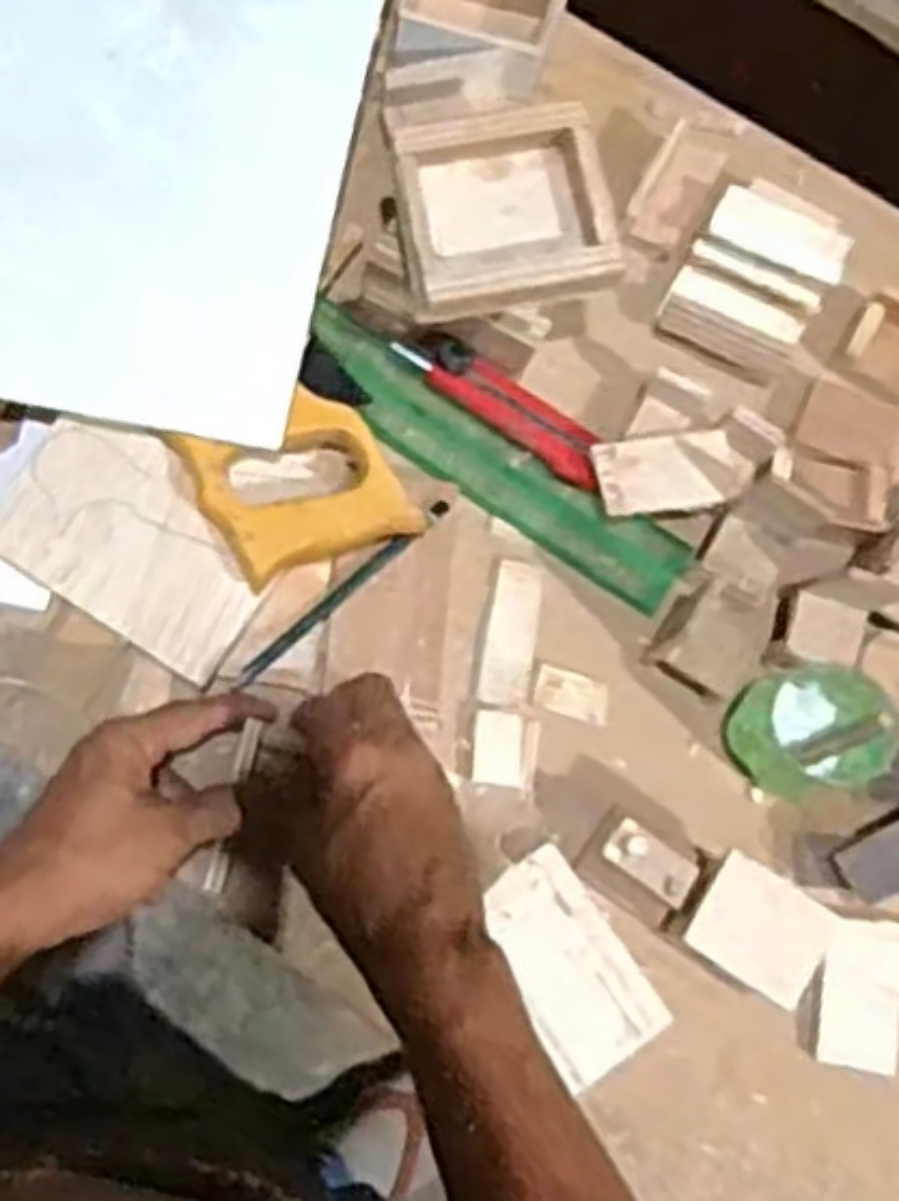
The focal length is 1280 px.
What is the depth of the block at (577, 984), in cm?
61.9
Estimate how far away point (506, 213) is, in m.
0.611
